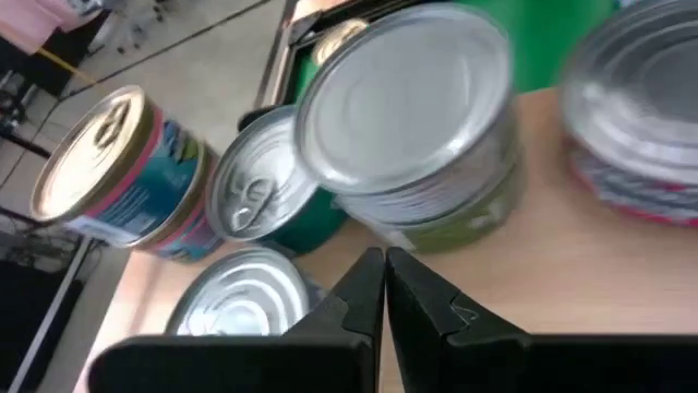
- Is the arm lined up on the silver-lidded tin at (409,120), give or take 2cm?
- no
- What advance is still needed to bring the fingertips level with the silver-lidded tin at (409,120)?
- 2.4cm
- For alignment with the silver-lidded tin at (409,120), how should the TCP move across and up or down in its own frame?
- right 0.9cm and up 4.0cm
